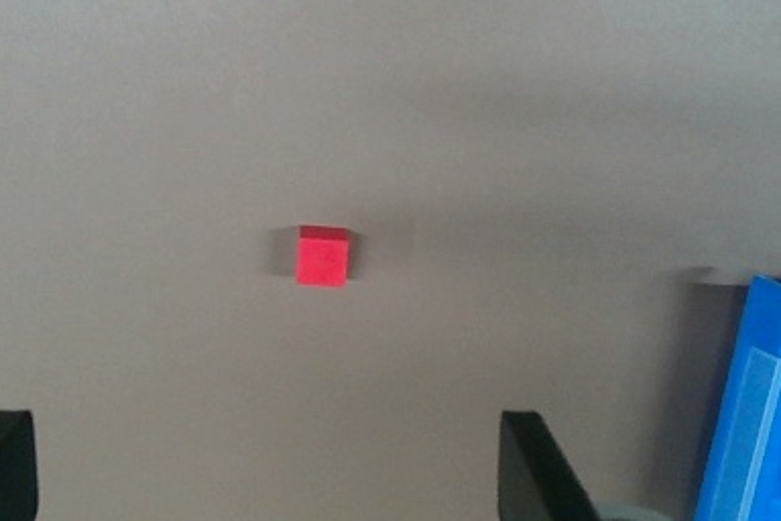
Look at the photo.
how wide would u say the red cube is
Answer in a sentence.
The red cube has a width of 1.4 inches.
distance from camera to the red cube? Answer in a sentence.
The red cube sits 22.2 inches from the camera.
